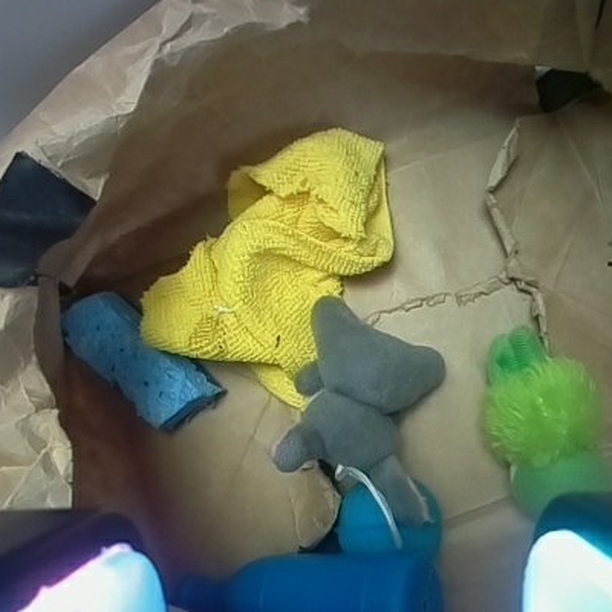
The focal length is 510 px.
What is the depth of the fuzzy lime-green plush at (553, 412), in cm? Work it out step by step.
Actual size ≈ 4.4 cm
Opposite edges: (483, 438), (598, 396)
Apparent size = √((598 − 483)² + (438 − 396)²) = 122 px
Distance from the camera = focal length × actual size ÷ apparent size = 510 × 4.4 ÷ 122 = 18.4 cm
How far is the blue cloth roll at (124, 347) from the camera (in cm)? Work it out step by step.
Actual size ≈ 6.8 cm
Opposite edges: (75, 301), (195, 413)
Apparent size = √((195 − 75)² + (413 − 301)²) = 164 px
Distance from the camera = focal length × actual size ÷ apparent size = 510 × 6.8 ÷ 164 = 21.1 cm
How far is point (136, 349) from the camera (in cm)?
20.5
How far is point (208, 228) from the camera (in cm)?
22.5
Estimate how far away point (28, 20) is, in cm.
14.7
